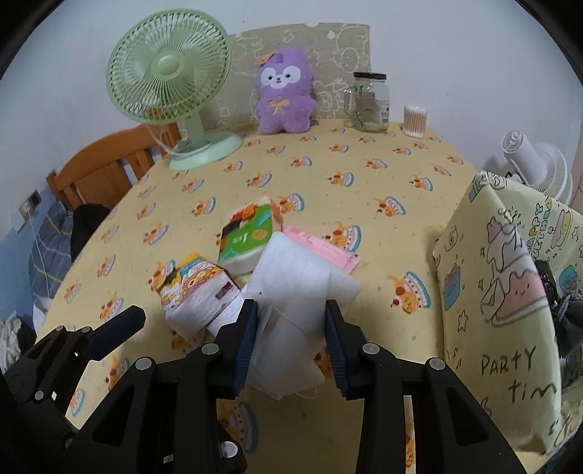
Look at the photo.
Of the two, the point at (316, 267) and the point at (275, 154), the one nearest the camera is the point at (316, 267).
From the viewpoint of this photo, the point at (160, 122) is 29.5 centimeters away.
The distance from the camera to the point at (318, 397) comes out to 12.0 centimeters.
